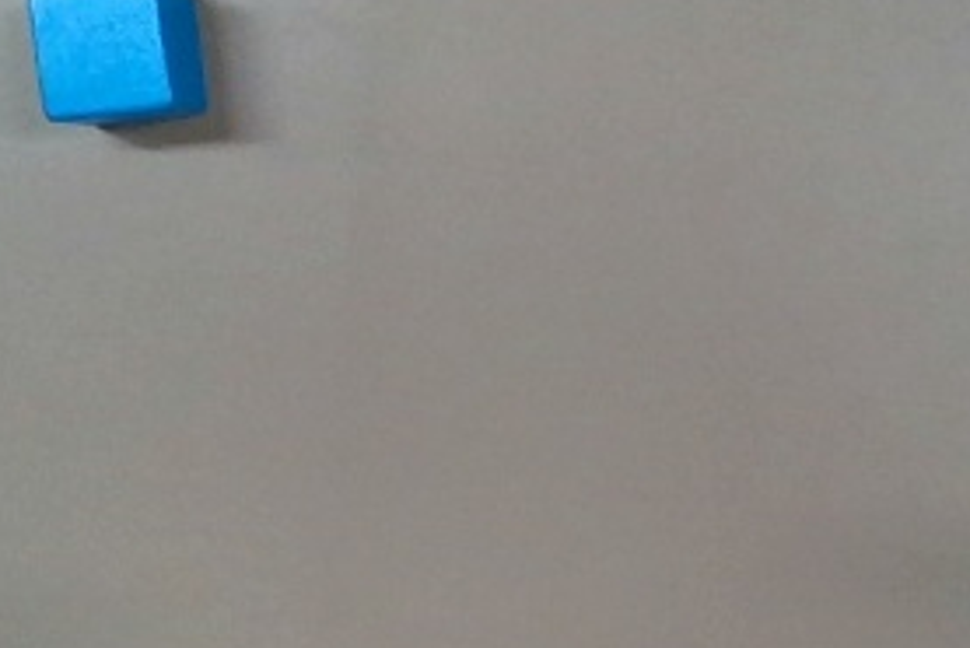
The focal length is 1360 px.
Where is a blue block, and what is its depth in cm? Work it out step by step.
Pixel: (117, 33)
Edges: (37, 58), (197, 40)
Size in pixels = sqrt((197 - 37)^2 + (58 - 40)^2) = 161 px
Actual size: about 5.8 cm
Distance from the camera = focal length * actual size / size in pixels = 1360 * 5.8 / 161 = 49.0 cm
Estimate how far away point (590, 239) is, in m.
0.54
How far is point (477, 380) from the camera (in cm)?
55.5
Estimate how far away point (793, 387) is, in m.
0.55
